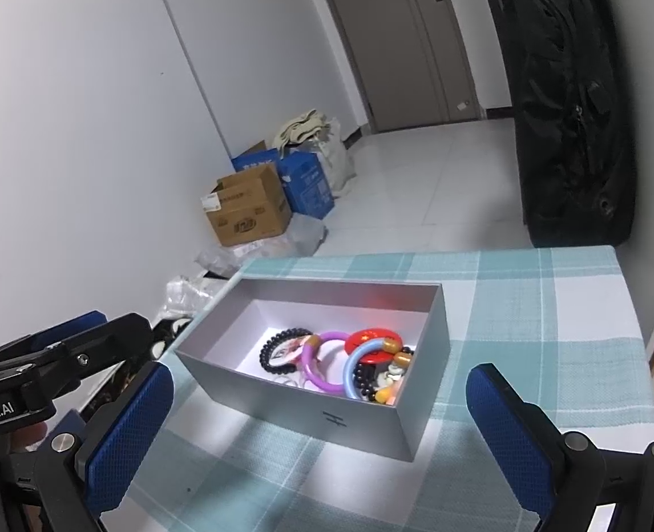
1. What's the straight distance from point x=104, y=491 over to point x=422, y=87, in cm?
Approximately 260.2 centimetres
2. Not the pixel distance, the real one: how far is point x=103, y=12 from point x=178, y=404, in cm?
Approximately 130.8 centimetres
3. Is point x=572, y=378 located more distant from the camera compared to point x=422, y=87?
No
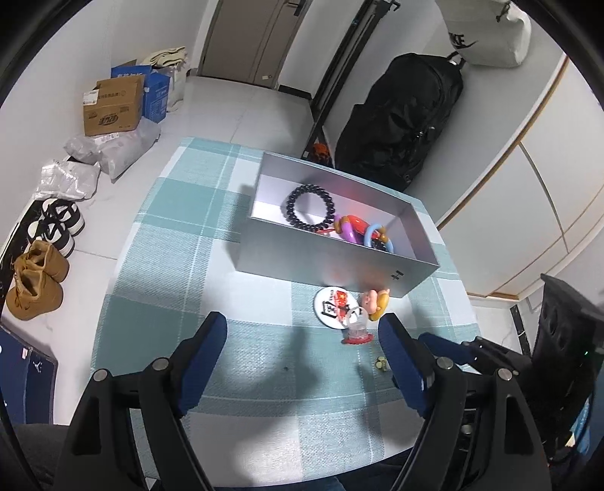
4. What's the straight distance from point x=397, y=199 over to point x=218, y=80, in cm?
Approximately 241.8 centimetres
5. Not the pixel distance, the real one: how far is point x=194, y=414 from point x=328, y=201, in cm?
Approximately 21.5 centimetres
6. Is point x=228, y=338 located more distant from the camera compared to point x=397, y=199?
No
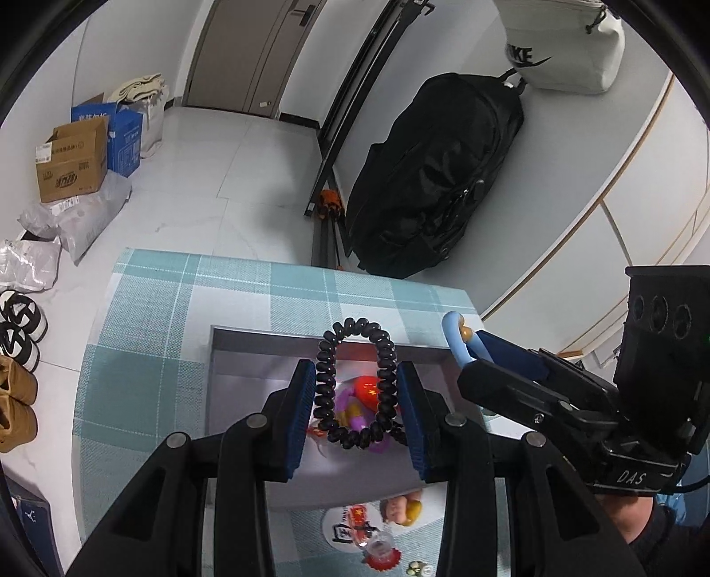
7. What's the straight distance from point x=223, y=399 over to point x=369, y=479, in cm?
Approximately 11.9 centimetres
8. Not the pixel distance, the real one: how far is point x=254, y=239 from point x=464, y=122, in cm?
Approximately 77.5 centimetres
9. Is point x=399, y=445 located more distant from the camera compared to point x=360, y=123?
No
